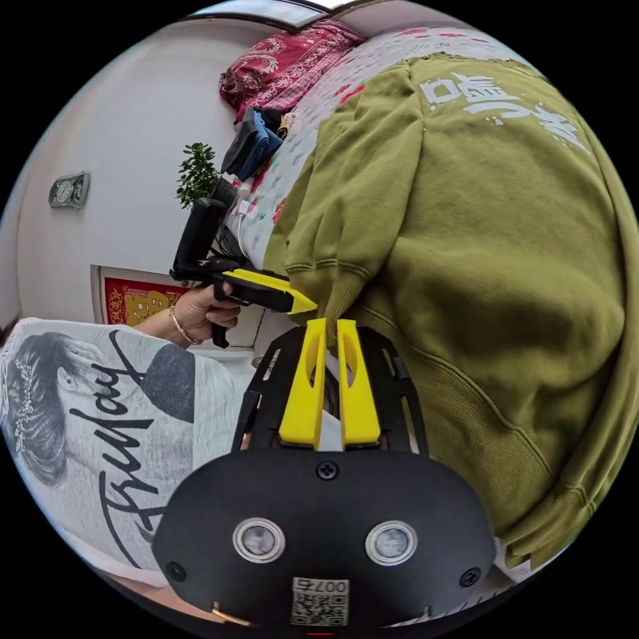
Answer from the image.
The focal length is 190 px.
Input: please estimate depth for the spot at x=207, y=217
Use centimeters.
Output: 16.7
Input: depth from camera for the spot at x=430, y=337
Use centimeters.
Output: 10.0
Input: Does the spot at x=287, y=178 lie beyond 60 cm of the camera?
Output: Nope
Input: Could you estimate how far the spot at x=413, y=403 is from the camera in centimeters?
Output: 6.8
